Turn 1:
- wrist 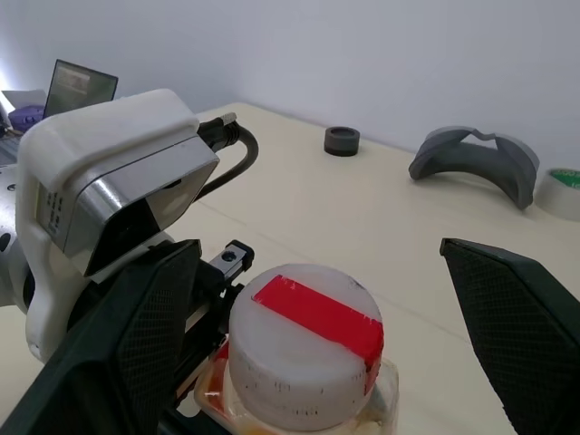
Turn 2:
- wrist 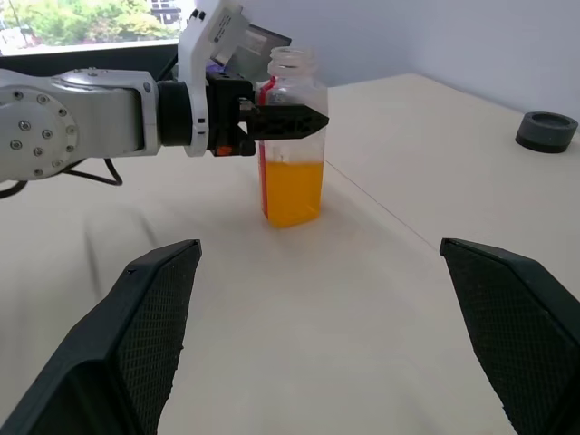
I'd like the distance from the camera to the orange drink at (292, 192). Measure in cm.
33.0
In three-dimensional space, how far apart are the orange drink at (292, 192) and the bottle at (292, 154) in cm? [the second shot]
4.0
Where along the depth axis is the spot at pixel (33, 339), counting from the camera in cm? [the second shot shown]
25.0
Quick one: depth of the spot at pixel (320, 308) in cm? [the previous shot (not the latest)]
9.5
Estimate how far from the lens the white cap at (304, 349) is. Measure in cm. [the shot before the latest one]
8.6
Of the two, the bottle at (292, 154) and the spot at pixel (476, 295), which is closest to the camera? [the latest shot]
spot at pixel (476, 295)
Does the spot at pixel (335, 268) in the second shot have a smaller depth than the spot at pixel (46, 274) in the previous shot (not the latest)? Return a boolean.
false
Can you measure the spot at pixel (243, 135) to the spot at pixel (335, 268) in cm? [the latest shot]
13.3
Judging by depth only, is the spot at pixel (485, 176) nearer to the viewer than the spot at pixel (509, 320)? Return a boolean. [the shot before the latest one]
false
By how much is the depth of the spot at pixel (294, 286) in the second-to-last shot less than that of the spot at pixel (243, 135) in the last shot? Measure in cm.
18.2
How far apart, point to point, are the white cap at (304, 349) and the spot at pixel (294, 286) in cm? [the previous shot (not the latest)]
2.0
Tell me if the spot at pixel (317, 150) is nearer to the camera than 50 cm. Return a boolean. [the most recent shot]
true
